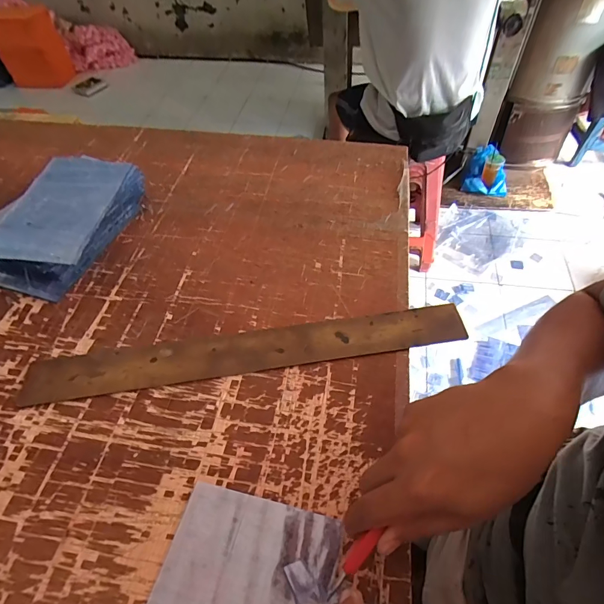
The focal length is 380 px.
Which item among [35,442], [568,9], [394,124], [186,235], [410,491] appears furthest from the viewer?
[568,9]

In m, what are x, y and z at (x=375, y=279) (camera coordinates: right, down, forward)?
(0.087, -0.026, 0.438)

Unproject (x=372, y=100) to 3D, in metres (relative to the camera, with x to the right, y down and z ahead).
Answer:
(0.218, -0.609, 1.149)

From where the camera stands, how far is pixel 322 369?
0.370 m

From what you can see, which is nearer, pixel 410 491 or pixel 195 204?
pixel 410 491

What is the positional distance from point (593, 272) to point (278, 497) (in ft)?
6.010

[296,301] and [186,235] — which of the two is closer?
[296,301]

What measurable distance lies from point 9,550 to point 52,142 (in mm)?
600

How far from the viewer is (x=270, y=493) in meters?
0.304

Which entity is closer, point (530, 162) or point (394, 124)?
point (394, 124)

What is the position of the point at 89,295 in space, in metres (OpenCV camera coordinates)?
(-0.238, -0.007, 0.441)

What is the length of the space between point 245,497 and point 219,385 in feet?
0.343

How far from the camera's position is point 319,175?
57.2cm

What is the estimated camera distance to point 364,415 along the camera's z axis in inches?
13.46

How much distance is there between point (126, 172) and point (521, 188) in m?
2.108

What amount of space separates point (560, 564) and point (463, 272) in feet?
4.816

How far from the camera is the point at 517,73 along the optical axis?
1720mm

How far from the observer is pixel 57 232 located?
439 millimetres

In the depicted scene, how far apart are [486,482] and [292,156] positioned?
0.522 metres

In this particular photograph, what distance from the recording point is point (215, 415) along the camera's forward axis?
34.6cm

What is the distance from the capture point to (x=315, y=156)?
0.590 m

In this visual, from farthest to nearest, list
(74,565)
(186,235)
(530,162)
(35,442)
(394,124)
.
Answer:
(530,162) > (394,124) > (186,235) > (35,442) > (74,565)

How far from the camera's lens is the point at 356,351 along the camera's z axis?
0.377 m
